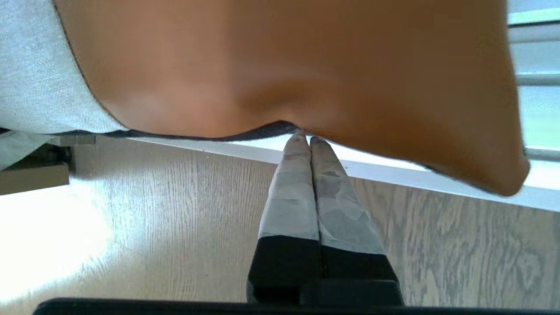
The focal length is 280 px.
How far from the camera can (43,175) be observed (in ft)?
1.74

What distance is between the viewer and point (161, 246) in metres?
0.45

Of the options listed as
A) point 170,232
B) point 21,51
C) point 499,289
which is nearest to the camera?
point 21,51

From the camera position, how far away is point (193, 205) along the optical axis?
0.40 meters

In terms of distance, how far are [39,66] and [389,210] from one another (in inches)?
10.66

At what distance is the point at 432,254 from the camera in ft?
0.78

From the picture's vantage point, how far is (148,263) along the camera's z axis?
48.2 cm

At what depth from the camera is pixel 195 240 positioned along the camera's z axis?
1.343 feet

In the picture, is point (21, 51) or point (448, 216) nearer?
point (21, 51)

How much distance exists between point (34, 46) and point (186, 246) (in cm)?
33.0

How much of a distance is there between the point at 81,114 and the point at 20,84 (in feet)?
0.14

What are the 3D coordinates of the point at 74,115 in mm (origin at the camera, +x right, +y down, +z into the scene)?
(-132, -27, 178)

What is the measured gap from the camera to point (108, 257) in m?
0.56

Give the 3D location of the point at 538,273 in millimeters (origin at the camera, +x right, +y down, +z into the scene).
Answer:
(184, 83, 200)

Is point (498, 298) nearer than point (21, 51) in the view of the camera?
No

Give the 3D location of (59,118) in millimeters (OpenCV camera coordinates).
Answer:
(-148, -26, 185)

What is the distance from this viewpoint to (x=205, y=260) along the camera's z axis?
1.324 ft

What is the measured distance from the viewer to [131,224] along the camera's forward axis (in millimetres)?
489

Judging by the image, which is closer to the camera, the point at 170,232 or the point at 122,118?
the point at 122,118

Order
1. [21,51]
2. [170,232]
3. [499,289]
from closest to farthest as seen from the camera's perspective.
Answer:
[21,51] → [499,289] → [170,232]

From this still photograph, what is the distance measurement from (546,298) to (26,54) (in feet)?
1.23

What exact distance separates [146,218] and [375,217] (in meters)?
0.37

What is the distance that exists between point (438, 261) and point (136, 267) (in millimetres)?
491
